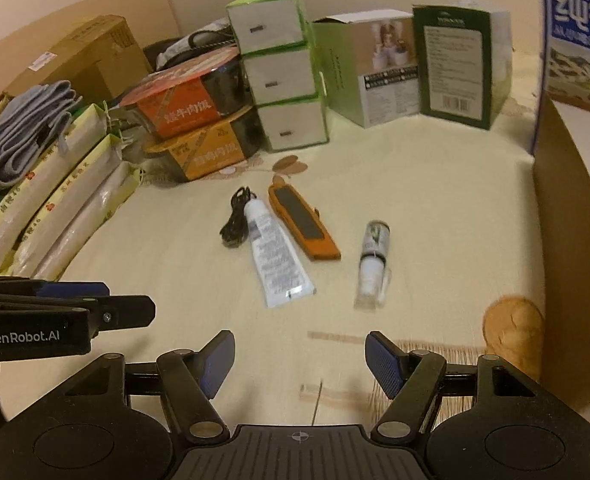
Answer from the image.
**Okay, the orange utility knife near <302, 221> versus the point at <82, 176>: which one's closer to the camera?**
orange utility knife near <302, 221>

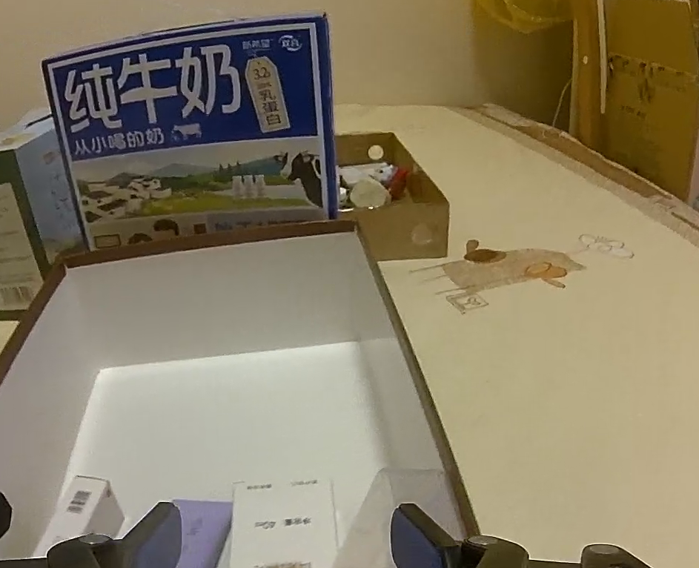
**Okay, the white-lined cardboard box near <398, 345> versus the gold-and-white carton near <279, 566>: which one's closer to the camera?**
gold-and-white carton

